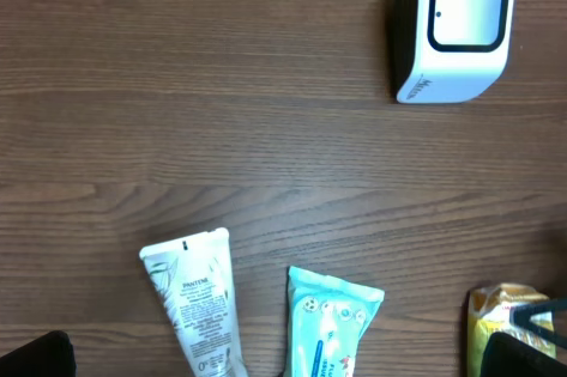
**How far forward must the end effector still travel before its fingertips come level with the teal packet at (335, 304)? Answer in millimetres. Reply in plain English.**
Along the tool axis, the teal packet at (335, 304) sits beyond the tool tip by 205 millimetres.

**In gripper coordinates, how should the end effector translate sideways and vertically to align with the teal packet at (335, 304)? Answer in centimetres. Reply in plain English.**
The alignment correction needed for the teal packet at (335, 304) in the tool frame is 5.7 centimetres to the right and 15.0 centimetres down.

